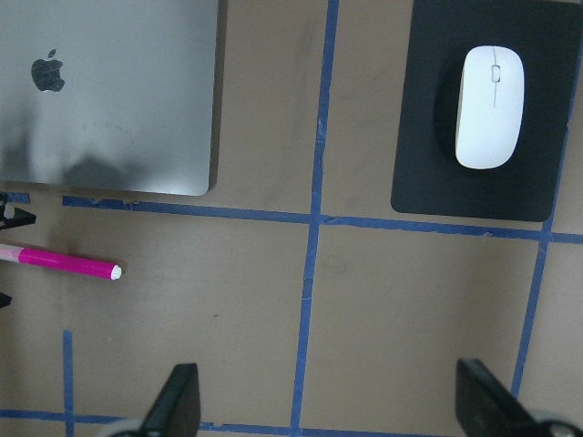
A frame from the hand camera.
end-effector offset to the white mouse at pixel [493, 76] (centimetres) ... right by 16.8; up by 16.0; forward by 24.1
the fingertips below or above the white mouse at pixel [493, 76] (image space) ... below
